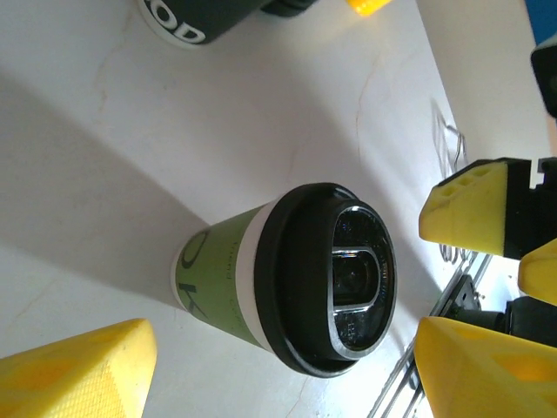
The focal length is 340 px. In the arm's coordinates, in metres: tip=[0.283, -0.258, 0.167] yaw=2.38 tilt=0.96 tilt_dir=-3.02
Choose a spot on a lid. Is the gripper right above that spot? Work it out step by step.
Lid: pixel (325, 278)
Where the gripper would land: (118, 313)
Gap right in the picture ≈ 0.033 m
Gap up in the picture ≈ 0.016 m
Picture right, in the arm's axes = (cos(yaw), sin(yaw)) = (cos(2.38), sin(2.38)) = (-0.724, 0.690)
Picture up, in the arm's axes = (-sin(yaw), cos(yaw)) = (-0.690, -0.724)
Move = gap right × picture right + gap up × picture up = 0.033 × (-0.724, 0.690) + 0.016 × (-0.690, -0.724) = (-0.035, 0.011) m
Goal = tip + move = (0.283, -0.258) + (-0.035, 0.011) = (0.248, -0.247) m
Distance to move = √((-0.035)² + 0.011²) = 0.037 m
Lined up (within 0.02 m)? 0.037 ≥ 0.02, so no
